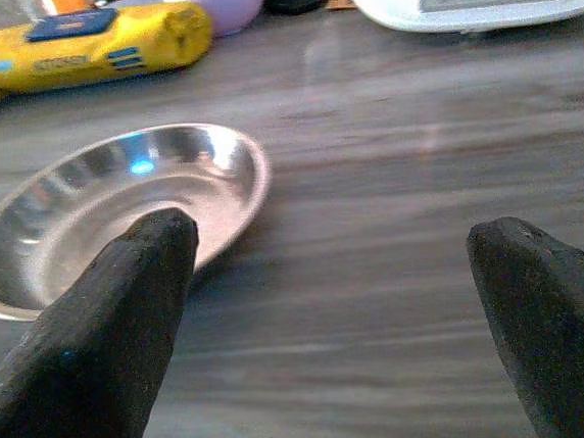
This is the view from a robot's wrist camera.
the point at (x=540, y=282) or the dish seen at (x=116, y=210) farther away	The dish seen at (x=116, y=210)
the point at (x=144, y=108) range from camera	389 mm
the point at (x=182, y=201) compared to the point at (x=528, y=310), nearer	The point at (x=528, y=310)
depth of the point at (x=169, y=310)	84 mm
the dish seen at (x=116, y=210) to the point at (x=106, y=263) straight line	196 mm
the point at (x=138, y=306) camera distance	70 mm
